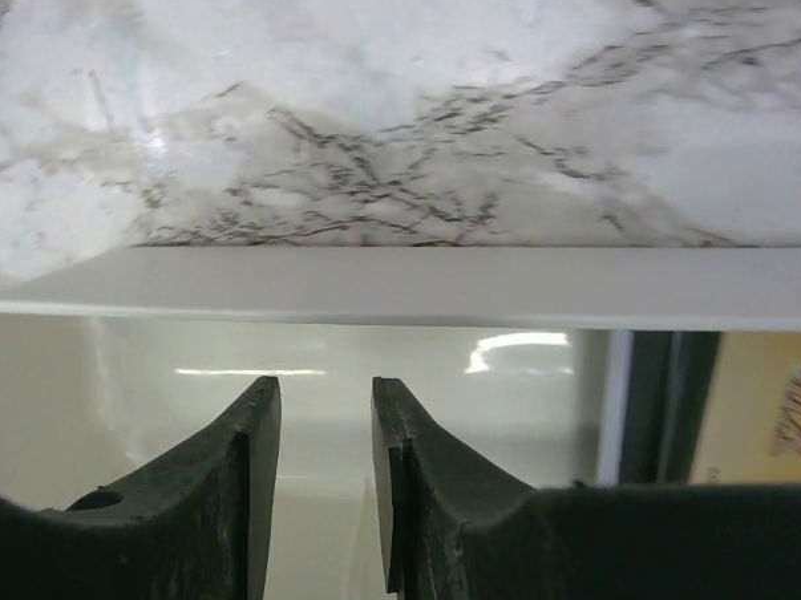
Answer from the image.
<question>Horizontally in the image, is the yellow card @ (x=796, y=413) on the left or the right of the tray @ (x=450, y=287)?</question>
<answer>Right</answer>
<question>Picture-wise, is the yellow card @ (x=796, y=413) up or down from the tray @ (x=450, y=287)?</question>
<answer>Down</answer>
